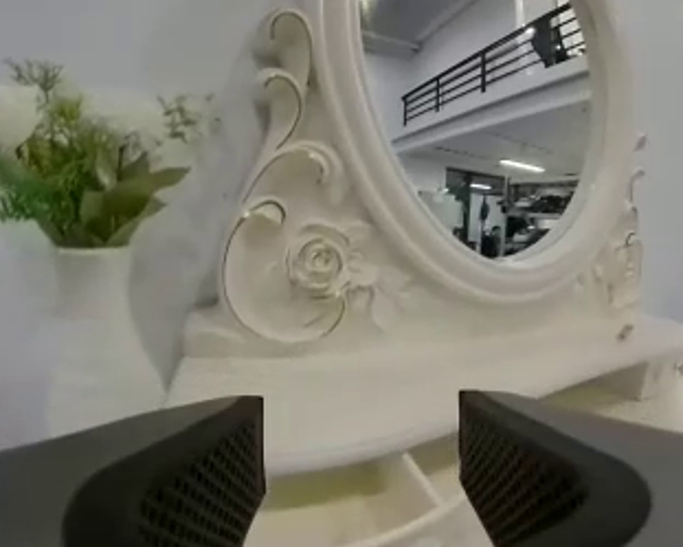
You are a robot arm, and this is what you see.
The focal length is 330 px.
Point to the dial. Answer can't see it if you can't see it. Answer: can't see it
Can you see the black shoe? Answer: no
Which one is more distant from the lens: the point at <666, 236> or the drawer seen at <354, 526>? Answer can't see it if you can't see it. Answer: The point at <666, 236> is deeper.
